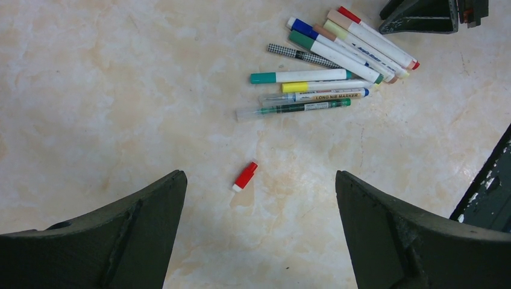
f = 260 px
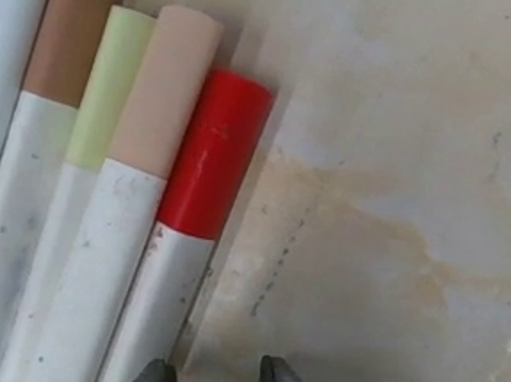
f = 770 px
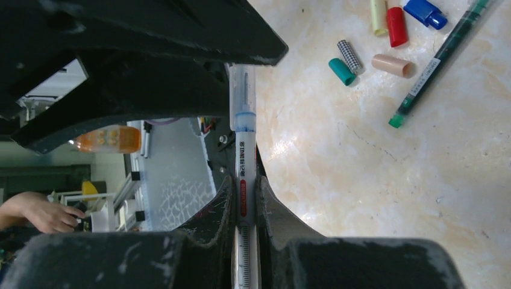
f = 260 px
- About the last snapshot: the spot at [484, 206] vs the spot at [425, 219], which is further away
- That would be the spot at [425, 219].
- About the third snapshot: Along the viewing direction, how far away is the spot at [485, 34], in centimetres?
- Somewhere near 17.7 centimetres.
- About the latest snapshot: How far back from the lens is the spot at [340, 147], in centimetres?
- 26.5 centimetres, roughly.
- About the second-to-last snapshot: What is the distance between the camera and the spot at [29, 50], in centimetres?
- Looks like 14.9 centimetres.
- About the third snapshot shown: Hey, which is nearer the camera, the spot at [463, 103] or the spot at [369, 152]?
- The closer one is the spot at [463, 103].
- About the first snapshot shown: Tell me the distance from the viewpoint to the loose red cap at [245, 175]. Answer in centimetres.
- Roughly 31.4 centimetres.
